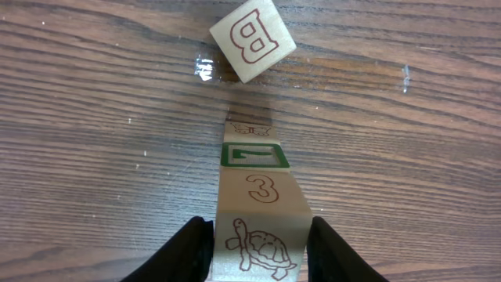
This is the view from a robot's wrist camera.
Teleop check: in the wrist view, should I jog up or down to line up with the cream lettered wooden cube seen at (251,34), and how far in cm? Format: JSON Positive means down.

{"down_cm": -6.5}

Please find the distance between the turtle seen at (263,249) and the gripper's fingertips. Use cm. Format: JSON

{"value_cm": 1.5}

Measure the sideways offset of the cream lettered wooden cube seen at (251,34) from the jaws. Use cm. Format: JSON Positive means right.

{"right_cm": 0.1}

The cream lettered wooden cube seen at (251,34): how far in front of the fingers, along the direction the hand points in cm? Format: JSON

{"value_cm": 5.3}

